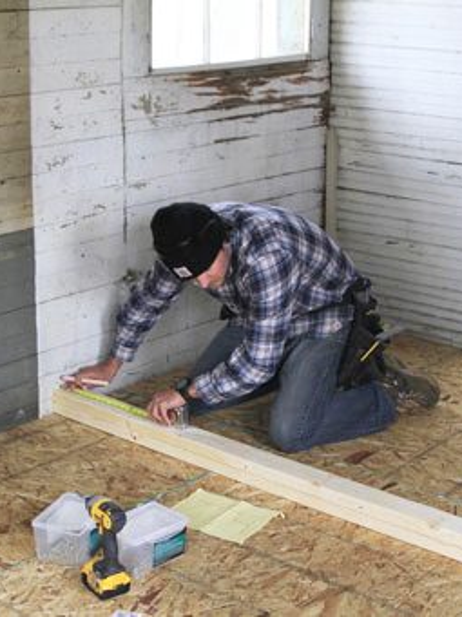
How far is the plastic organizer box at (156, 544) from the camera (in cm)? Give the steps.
Edges: (142, 503), (142, 577)
True size: about 20.7 cm
Apparent size = 577 - 503 = 74 px
Focal length: about 1140 px
Depth = focal length * true size / apparent size = 1140 * 20.7 / 74 = 318.9 cm
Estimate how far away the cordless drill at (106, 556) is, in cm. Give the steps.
Edges: (98, 496), (108, 599)
True size: about 27.5 cm
Apparent size = sqrt((108 - 98)^2 + (599 - 496)^2) = 103 px
Depth = focal length * true size / apparent size = 1140 * 27.5 / 103 = 304.4 cm
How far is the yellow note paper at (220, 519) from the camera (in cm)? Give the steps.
Edges: (175, 504), (263, 528)
True size: about 27.7 cm
Apparent size = sqrt((263 - 175)^2 + (528 - 504)^2) = 91 px
Depth = focal length * true size / apparent size = 1140 * 27.7 / 91 = 347.0 cm
